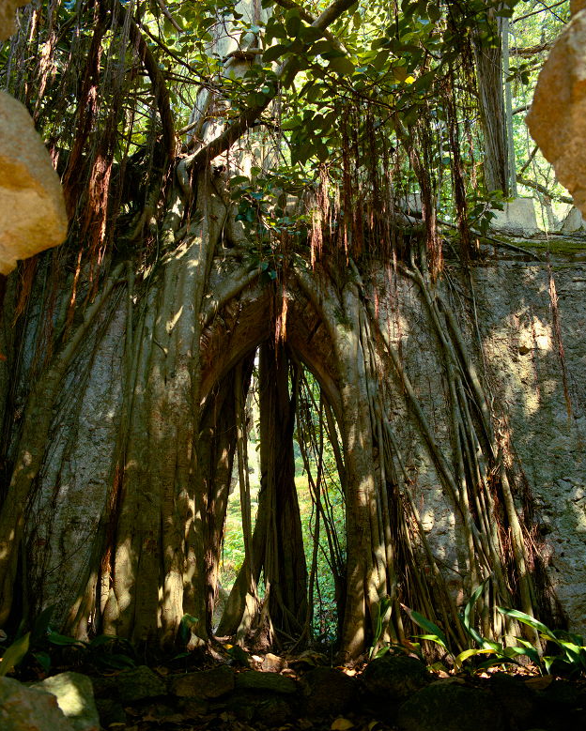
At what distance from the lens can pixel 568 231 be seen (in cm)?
521

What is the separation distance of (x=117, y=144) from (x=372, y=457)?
238 centimetres

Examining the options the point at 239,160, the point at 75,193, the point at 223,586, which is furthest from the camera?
the point at 223,586

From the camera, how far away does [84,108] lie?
325 cm

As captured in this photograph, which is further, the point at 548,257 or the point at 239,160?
the point at 239,160

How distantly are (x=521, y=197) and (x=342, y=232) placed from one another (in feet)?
6.49

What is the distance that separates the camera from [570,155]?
2.00 meters

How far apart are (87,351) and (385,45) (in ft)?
7.92

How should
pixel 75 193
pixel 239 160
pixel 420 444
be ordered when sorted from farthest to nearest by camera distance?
1. pixel 239 160
2. pixel 420 444
3. pixel 75 193

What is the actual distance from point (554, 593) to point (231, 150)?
373cm

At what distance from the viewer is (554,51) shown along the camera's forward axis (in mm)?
1961

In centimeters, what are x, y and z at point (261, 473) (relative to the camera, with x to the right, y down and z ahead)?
(-24, 83, 533)

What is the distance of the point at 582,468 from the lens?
4179mm

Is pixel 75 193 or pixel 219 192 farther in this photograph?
pixel 219 192

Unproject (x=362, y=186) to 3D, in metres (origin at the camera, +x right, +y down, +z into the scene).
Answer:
(0.41, -1.05, 4.11)

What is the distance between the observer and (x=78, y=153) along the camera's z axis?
315 centimetres

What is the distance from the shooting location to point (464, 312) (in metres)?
4.59

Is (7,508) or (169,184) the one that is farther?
(169,184)

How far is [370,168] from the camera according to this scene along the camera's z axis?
3.76 meters

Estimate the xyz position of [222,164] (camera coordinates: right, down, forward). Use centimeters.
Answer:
(-50, -141, 489)

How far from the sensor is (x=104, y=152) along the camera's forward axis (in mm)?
3348

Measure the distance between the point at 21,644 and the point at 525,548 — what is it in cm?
270

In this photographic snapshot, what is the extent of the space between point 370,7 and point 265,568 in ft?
13.2
